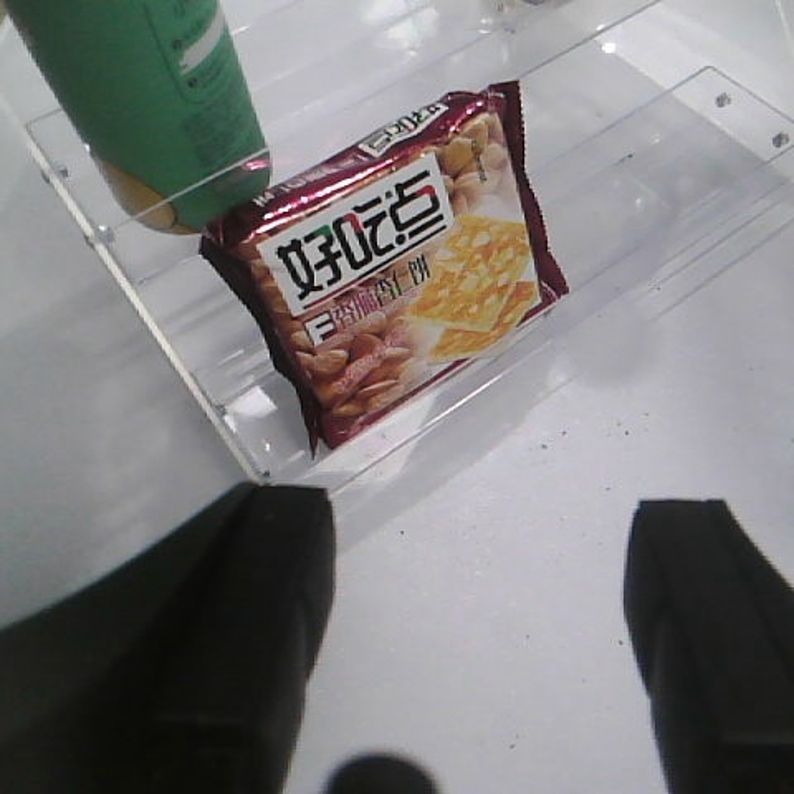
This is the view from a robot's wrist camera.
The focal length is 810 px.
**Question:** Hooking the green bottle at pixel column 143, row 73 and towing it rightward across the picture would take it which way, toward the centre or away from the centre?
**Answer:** toward the centre

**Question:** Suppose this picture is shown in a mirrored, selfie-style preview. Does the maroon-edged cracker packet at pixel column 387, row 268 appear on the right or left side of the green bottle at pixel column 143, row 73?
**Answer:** left

